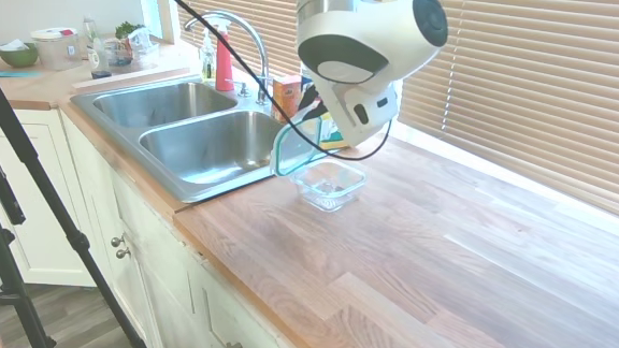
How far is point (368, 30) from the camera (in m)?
0.479
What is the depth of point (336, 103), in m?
0.678
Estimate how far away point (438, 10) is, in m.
0.498
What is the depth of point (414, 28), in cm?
47.7
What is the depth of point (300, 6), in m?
0.505
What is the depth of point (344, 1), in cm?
47.7
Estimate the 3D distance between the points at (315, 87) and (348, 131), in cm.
9.8
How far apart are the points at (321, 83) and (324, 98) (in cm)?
2.5
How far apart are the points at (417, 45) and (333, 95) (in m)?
0.204
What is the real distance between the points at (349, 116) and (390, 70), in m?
0.143
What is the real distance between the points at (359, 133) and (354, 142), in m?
0.026
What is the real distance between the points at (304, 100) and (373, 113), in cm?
17.6
